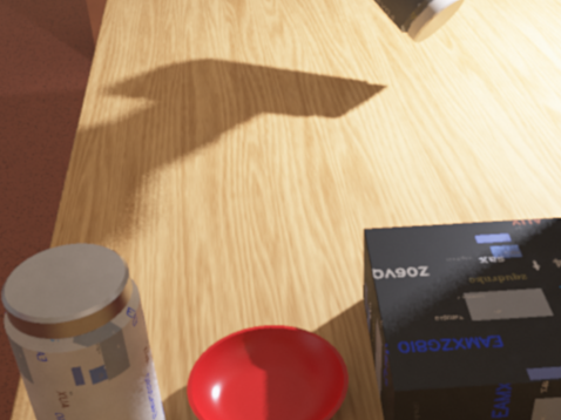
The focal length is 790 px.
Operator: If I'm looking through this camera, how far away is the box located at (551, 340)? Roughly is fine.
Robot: 47 cm
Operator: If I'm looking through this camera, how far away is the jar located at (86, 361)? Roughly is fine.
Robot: 43 cm
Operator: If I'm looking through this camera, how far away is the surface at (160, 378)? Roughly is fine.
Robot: 56 cm
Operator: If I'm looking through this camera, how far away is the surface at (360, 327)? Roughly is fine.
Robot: 59 cm
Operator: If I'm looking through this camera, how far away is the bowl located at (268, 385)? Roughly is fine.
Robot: 54 cm
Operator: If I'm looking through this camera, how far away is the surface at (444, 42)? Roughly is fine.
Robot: 103 cm
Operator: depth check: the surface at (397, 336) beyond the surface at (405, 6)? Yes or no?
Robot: no
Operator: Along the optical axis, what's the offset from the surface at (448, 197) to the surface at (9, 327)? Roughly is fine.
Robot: -29 cm
